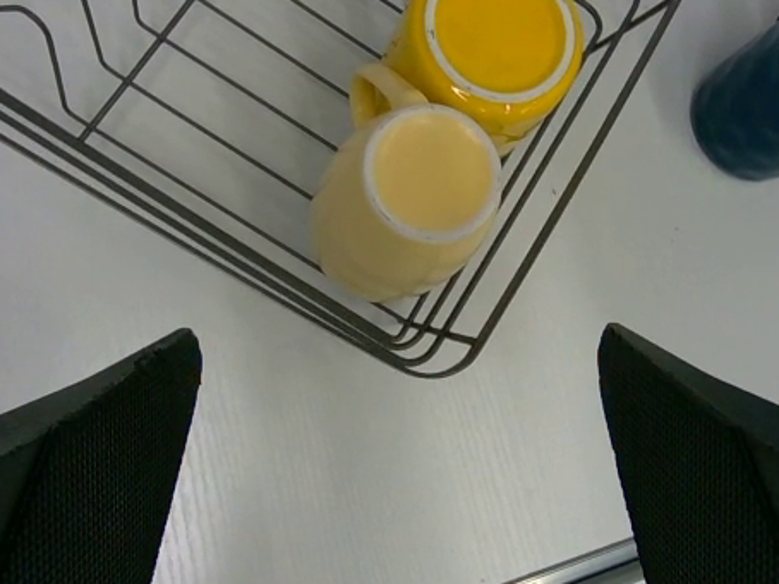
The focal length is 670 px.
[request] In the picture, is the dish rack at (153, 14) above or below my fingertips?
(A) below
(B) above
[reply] B
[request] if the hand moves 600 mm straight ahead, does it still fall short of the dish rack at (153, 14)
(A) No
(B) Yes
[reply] A
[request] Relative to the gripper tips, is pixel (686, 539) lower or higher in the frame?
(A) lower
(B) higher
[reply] A
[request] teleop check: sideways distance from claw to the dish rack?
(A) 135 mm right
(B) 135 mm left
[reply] B
